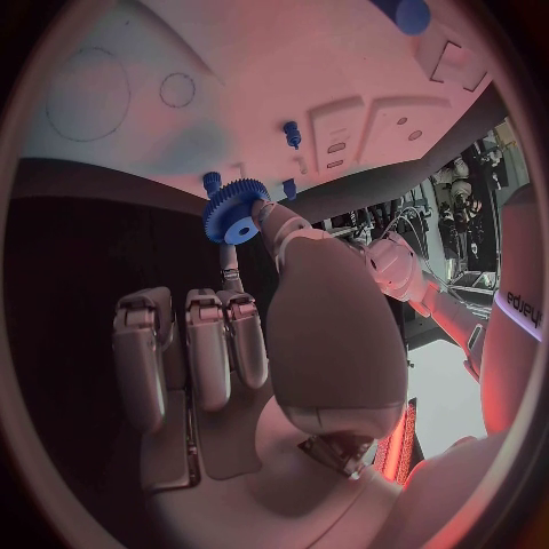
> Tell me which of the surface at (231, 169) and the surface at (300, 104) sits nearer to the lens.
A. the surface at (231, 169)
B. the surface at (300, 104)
B
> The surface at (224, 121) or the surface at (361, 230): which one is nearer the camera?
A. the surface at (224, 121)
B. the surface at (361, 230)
A
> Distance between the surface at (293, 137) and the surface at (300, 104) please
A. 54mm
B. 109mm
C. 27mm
C
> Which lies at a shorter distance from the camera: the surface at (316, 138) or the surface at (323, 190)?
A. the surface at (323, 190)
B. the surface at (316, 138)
B
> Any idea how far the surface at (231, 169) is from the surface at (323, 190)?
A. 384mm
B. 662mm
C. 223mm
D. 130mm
C
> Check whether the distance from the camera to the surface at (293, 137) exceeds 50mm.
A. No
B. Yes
B
